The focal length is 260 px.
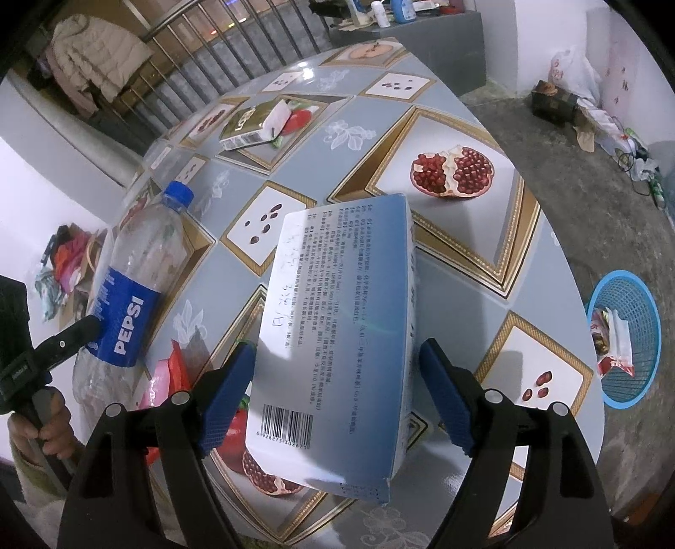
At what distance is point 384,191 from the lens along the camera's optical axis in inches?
6.67

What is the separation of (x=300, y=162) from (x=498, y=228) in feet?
0.558

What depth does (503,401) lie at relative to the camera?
0.065 metres

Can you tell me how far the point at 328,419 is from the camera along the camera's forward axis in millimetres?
93

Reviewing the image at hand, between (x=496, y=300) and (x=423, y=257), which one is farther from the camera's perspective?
(x=423, y=257)

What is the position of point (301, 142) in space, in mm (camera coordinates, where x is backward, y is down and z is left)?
(-227, -133, 33)

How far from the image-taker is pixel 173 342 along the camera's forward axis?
0.166 meters

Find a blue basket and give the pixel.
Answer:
(641, 380)

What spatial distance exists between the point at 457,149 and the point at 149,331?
31.9 centimetres

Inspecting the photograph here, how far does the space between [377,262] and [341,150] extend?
0.134 m

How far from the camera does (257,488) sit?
11.7 cm

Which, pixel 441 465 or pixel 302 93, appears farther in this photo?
pixel 302 93

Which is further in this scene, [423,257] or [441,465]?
[423,257]

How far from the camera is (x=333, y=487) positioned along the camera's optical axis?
0.279 ft

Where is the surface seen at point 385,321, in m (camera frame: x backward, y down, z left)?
(-0.102, 0.017, -0.021)

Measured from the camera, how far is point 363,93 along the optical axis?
0.233 metres

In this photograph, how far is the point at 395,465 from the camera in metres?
0.079

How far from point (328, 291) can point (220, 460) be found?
14.1 centimetres
